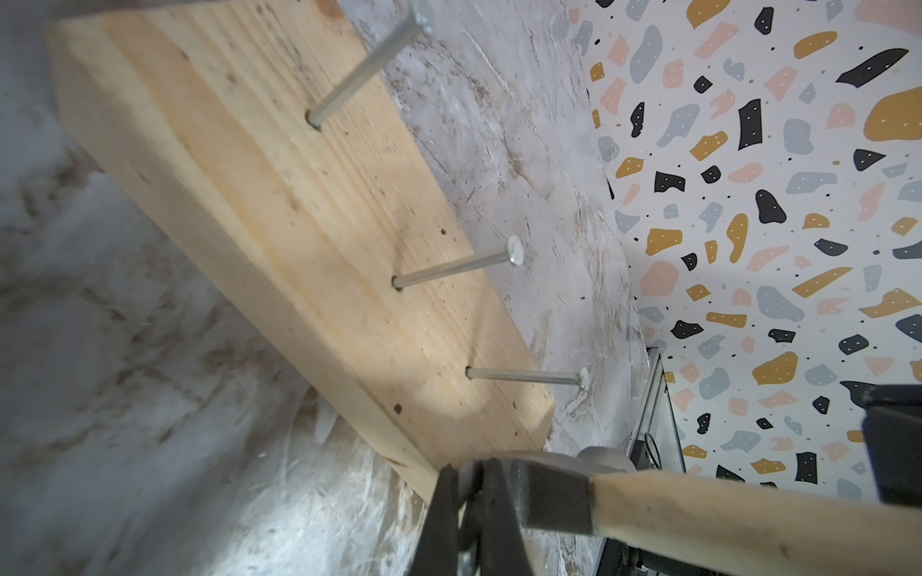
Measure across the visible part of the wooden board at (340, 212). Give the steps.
True size ≈ 8.0 cm
Edge pixels: (214, 281), (426, 165)
Size in pixels = √((426 - 214)² + (281 - 165)²) = 242 px
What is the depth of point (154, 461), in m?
0.089
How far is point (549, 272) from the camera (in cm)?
29.0
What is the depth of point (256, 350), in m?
0.111
